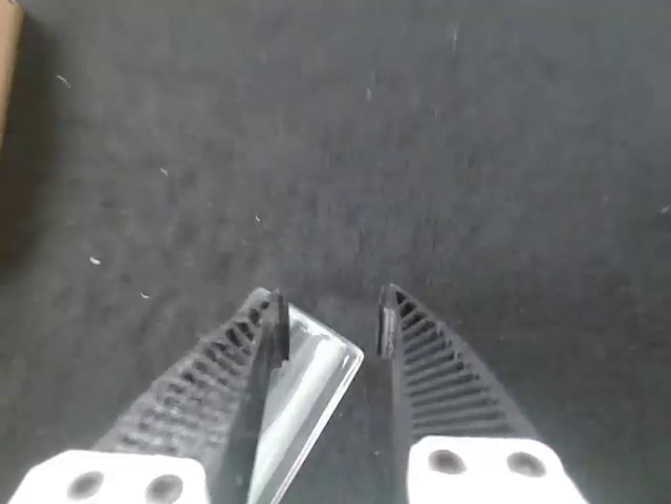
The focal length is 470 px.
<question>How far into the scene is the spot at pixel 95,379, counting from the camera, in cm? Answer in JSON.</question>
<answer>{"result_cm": 17.9}</answer>
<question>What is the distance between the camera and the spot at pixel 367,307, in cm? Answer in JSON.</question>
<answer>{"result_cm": 17.8}</answer>
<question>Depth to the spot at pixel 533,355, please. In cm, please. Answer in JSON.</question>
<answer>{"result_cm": 16.8}</answer>
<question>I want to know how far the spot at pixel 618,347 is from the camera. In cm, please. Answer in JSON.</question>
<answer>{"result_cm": 16.6}</answer>
